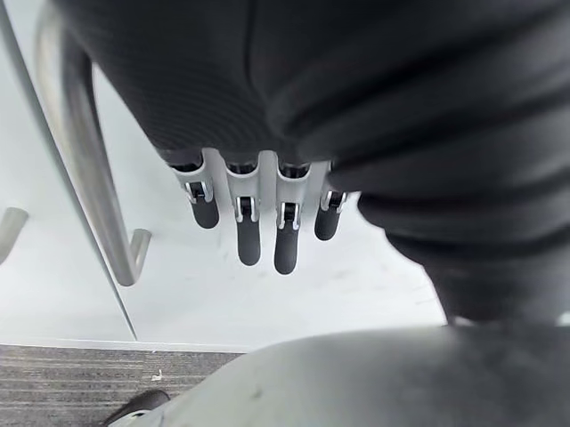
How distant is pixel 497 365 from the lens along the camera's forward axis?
0.065m

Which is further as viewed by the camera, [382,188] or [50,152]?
[50,152]

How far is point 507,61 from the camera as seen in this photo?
0.040 meters

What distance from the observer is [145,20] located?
4.5cm

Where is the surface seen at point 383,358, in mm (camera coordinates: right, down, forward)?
(25, 37, 74)

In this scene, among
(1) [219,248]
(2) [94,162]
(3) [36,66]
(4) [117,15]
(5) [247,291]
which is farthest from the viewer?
(5) [247,291]

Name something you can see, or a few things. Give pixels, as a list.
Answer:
- metal cabinet handle (89, 179)

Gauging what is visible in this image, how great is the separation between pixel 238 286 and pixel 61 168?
0.167 metres

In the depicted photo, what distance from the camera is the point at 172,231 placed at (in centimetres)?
18.7

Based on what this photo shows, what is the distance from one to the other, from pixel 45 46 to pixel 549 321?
150 millimetres

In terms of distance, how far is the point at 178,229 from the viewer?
18.5cm

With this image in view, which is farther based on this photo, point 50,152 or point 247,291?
point 247,291

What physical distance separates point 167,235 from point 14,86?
0.107m

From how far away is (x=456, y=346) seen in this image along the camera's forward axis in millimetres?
71

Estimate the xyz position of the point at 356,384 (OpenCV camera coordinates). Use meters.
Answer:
(0.017, 0.043, 0.071)

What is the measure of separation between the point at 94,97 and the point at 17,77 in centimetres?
5.6

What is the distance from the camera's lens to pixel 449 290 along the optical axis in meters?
0.076

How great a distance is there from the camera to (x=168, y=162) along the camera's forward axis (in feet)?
0.360
